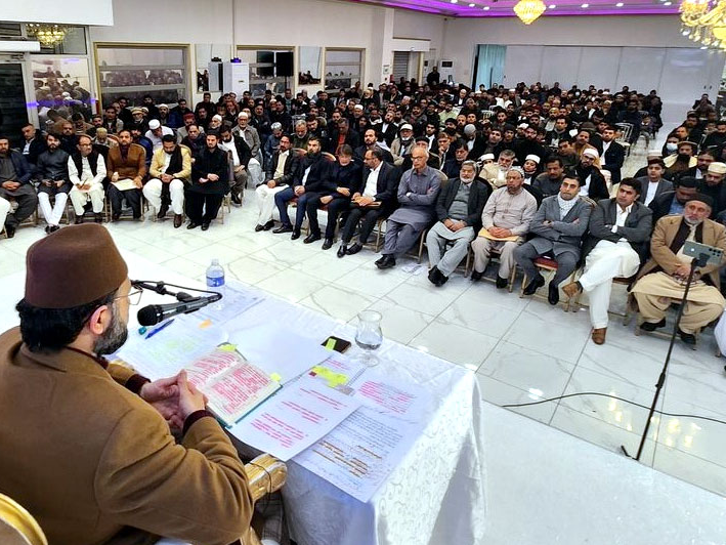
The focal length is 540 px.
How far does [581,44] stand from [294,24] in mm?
9972

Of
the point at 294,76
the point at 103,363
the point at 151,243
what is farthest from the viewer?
the point at 294,76

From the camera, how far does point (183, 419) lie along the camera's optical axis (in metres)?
1.42

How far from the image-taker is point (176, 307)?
1770mm

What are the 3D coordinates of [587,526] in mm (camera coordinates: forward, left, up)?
(2252, -928, -1049)

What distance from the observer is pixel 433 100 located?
42.8 ft

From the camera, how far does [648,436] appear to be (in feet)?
10.0

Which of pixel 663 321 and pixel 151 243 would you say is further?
pixel 151 243

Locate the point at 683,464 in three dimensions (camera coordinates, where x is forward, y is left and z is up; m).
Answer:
(2.84, -1.67, -1.00)

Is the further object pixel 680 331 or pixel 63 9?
pixel 63 9

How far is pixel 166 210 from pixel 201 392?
18.1 feet

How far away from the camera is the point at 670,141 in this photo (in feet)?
31.0

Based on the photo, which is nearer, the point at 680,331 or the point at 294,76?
the point at 680,331

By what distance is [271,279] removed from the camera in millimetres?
4991

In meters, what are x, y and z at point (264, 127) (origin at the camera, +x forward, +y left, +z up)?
(9.26, 1.69, 2.48)

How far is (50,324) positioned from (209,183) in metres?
5.45

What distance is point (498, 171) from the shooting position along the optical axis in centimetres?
653

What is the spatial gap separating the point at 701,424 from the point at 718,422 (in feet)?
0.39

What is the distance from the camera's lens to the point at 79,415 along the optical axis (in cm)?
108

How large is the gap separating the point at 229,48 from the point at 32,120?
470cm

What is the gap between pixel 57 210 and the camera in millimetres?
5863

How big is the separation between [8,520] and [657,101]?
17002 mm

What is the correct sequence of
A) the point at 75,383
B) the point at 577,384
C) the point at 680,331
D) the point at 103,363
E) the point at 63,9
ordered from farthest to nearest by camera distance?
1. the point at 63,9
2. the point at 680,331
3. the point at 577,384
4. the point at 103,363
5. the point at 75,383
